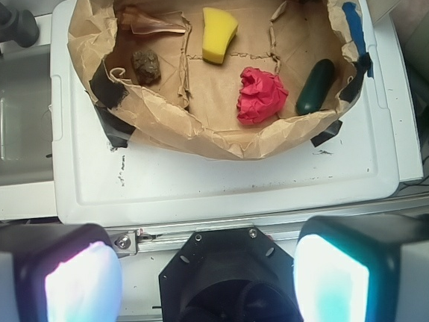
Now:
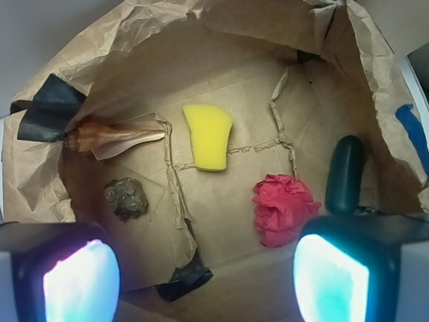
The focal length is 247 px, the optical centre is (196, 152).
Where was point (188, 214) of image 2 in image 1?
[188, 89]
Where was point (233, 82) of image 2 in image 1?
[245, 6]
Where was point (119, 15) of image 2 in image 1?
out of view
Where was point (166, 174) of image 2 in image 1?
[179, 59]
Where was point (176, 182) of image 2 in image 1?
[185, 64]
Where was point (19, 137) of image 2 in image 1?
out of view
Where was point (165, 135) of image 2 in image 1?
[185, 31]
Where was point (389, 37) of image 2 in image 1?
out of view
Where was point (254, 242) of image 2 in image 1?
[233, 123]
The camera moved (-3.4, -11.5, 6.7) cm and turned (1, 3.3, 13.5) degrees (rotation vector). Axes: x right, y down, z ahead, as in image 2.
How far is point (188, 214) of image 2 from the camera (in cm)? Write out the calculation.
In image 1: (188, 89)
Lens distortion: small
With the camera's turn undone = (188, 89) rotated by (-1, -3.3, -13.5) degrees = (160, 98)
Disparity in y = 98 − 214 = -116 px
Pixels from centre = 98 − 152 = -54 px
Depth = (focal length × move down − pixels from centre × move ahead) ÷ disparity = (247 × (-11.5) − (-54) × 6.7) ÷ (-116) = (-2840.5 − (-361.8)) ÷ (-116) = -2478.7 ÷ (-116) = 21.4 cm
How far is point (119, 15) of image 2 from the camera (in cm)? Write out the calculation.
In image 1: out of view, so can't triangulate
Depth ≈ 13.8 cm
